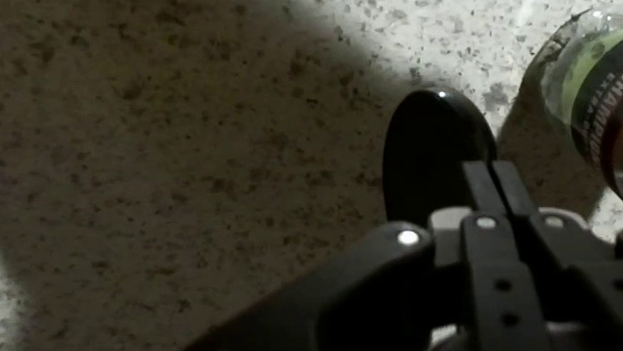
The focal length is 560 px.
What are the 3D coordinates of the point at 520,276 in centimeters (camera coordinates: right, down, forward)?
(3.7, 1.8, 9.7)

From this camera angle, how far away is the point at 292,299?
10.3 centimetres

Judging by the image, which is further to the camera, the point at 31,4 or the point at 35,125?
the point at 35,125

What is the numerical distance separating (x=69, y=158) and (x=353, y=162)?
141 millimetres

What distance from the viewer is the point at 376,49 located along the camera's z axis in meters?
0.268

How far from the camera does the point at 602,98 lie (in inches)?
8.48

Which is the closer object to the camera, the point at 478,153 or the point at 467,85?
the point at 478,153

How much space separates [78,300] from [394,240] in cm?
27.2

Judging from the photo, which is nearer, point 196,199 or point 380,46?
point 380,46

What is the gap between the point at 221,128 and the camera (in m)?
0.288

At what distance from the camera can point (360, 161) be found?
0.985 ft

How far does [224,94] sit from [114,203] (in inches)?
3.34

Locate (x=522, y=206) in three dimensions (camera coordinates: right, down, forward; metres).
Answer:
(0.052, 0.008, 0.134)

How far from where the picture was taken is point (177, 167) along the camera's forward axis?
11.74 inches

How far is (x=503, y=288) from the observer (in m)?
0.095

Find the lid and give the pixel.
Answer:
[425, 159]

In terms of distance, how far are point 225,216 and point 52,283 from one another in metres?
0.103

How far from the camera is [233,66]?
27.1 centimetres
